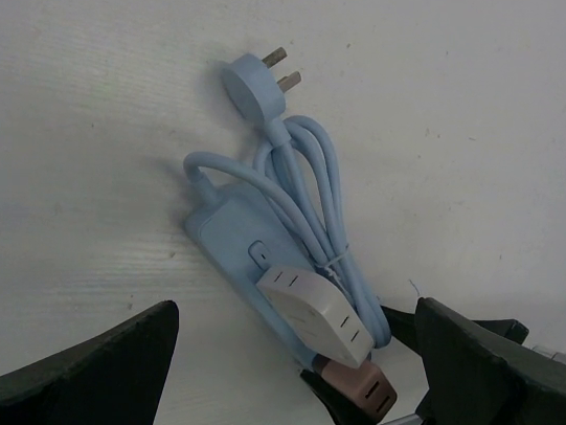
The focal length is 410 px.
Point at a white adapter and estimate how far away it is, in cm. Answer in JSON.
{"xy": [309, 303], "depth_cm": 19.7}
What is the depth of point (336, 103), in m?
0.275
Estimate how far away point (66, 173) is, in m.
0.194
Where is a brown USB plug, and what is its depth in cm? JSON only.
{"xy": [365, 384], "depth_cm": 24.4}
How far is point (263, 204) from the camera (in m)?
0.236
